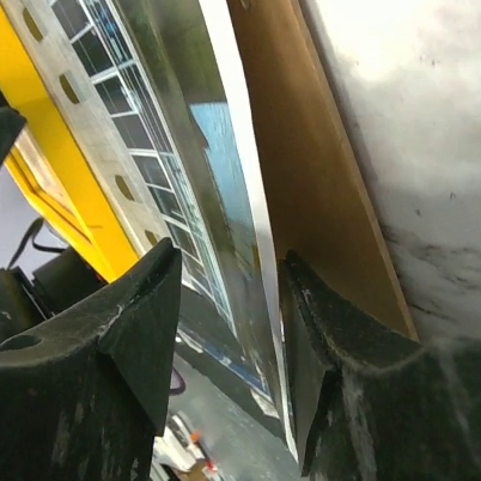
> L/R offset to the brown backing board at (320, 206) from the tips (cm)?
2.5 right
